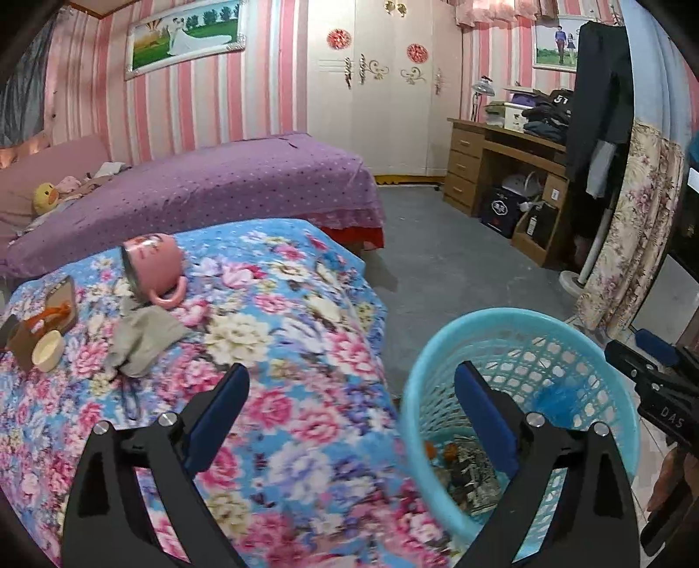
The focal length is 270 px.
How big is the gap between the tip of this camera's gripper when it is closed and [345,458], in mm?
73

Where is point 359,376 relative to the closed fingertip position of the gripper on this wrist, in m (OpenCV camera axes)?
(0.008, 0.035, 0.071)

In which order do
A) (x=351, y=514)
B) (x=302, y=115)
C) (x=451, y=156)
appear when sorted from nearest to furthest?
(x=351, y=514) < (x=451, y=156) < (x=302, y=115)

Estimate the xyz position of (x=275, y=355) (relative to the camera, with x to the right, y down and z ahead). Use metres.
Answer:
(-0.060, 0.055, 0.205)

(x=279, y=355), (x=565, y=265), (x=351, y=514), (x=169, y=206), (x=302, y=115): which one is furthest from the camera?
(x=302, y=115)

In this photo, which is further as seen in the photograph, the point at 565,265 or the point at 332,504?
the point at 565,265

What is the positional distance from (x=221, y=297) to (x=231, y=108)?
2.79 m

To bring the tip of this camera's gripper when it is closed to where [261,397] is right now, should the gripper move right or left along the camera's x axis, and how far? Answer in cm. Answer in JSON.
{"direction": "left", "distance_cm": 6.5}

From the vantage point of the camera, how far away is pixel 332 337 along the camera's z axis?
229 mm

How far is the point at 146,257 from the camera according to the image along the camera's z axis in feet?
0.76

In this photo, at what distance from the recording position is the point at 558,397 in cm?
24.0

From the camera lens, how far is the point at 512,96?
1416 mm

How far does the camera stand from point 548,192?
1185mm

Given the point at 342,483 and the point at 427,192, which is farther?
the point at 427,192

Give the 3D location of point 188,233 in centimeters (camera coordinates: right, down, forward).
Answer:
(-26.0, -8.6, 37.2)

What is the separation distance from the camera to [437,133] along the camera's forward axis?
2.30 meters

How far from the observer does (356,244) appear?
1141 millimetres

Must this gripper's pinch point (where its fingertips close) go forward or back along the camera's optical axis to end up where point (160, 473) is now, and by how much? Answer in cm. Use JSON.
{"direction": "back", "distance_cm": 9.0}

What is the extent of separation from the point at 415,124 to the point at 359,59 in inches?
32.91

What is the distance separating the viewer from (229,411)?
3.35 inches

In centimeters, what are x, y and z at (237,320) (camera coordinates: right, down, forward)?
(-10.4, 3.1, 23.3)

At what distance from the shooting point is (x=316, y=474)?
0.439ft

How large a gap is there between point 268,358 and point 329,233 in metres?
0.89

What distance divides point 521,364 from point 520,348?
1.05 inches

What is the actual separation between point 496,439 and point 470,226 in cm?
192.1

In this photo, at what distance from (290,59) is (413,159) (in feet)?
5.54

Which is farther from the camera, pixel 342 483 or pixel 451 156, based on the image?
pixel 451 156
